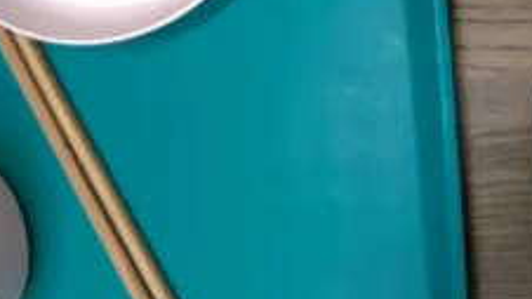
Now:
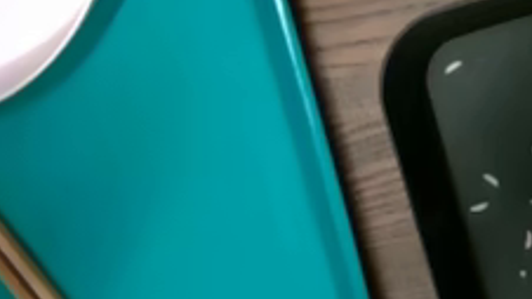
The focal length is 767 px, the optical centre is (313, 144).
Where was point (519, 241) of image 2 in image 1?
out of view
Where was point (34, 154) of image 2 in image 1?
[145, 97]
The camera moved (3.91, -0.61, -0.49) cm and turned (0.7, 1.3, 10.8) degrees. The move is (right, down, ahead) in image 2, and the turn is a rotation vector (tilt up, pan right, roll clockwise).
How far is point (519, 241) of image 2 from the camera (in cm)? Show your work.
Same point in image 1: out of view, so can't triangulate
Estimated depth ≈ 28.0 cm
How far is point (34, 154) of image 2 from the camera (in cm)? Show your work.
Same point in image 1: (145, 97)
Lens distortion: small
Without the rotation = (145, 97) rotated by (-0.7, -1.3, -10.8) degrees = (122, 140)
Parallax in x = 122 − 34 = 88 px
Pixels from centre = 122 − 313 = -191 px
Depth = (focal length × move right − pixels from centre × move ahead) ÷ parallax = (767 × 3.91 − (-191) × (-0.49)) ÷ 88 = (2998.97 − 93.59) ÷ 88 = 2905.38 ÷ 88 = 33.0 cm
